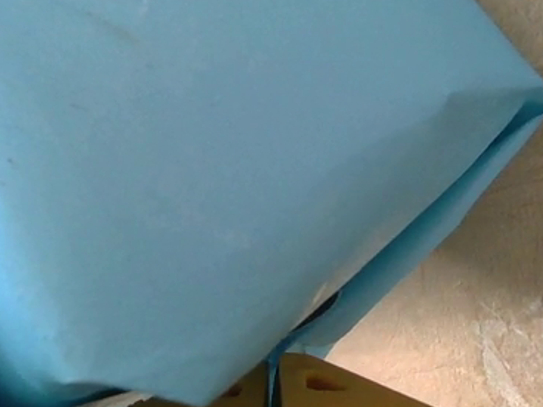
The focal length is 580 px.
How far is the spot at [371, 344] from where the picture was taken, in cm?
14.2 cm
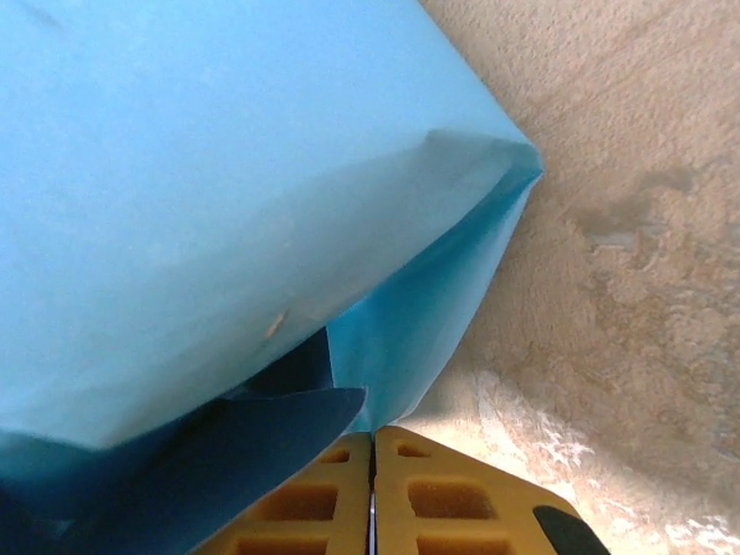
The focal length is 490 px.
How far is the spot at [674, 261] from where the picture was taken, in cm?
6.6 cm
